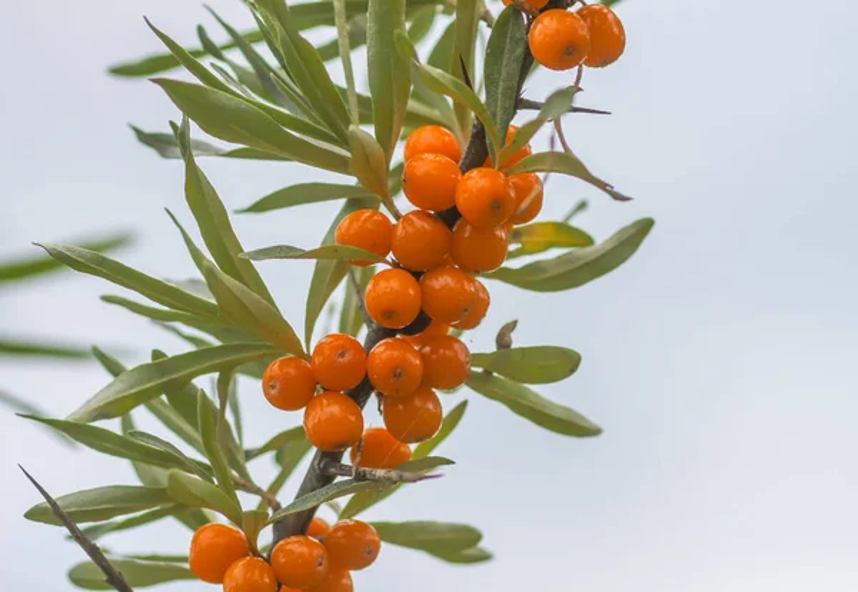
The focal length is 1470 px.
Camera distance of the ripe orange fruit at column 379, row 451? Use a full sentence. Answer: From the lens, the ripe orange fruit at column 379, row 451 is about 190 mm away.
